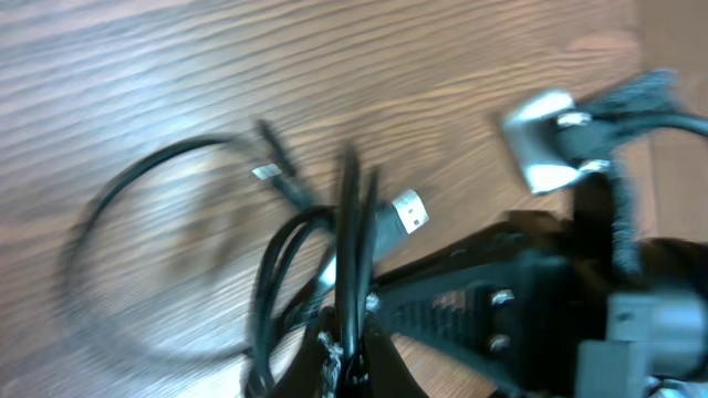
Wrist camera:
1. What is the distance between the camera and the spot at pixel x=385, y=352, in metres?
0.068 m.
2. Which has the lower depth value, the spot at pixel x=104, y=74 or the spot at pixel x=413, y=61?
The spot at pixel x=104, y=74.
3. Camera-to-spot at pixel x=19, y=116 range, in metres?
0.192 m.
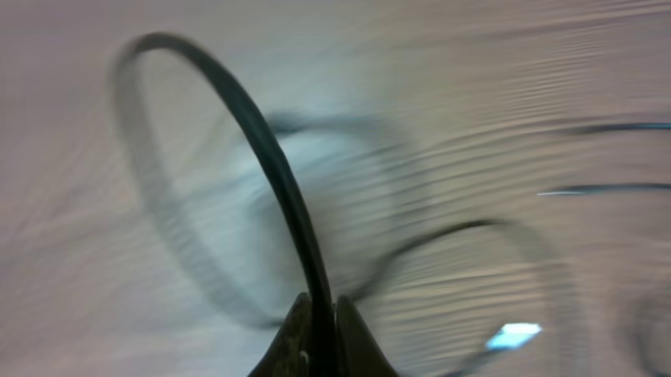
4. What is the distance between the camera and the spot at pixel x=80, y=42, in metres?
0.257 m.
5. Camera-to-spot at pixel x=469, y=35 range, in metres?
0.283 m.
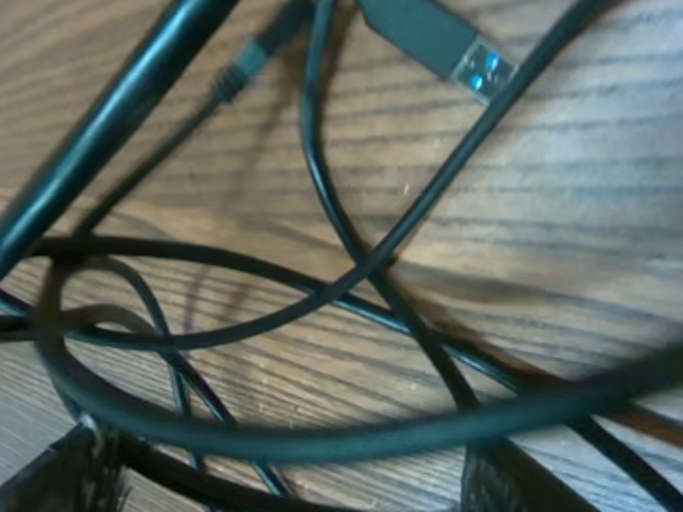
6. What is the distance between the camera and the spot at pixel x=403, y=6, in metres?
0.163 m.
7. Camera-to-spot at pixel x=390, y=125 range, in metres?
0.171 m.
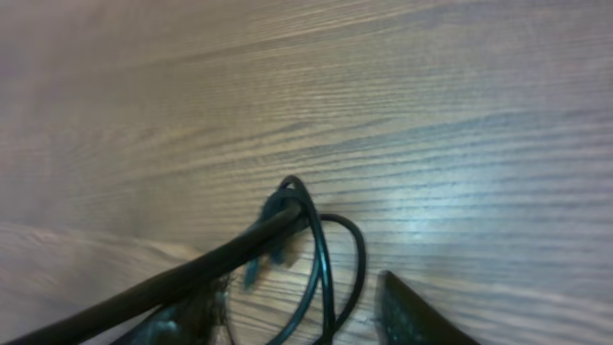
8. What is the distance between the camera and the spot at pixel x=150, y=198, in metres?
0.323 m.
9. Camera-to-spot at pixel x=427, y=239 range, in metres?
0.220 m.
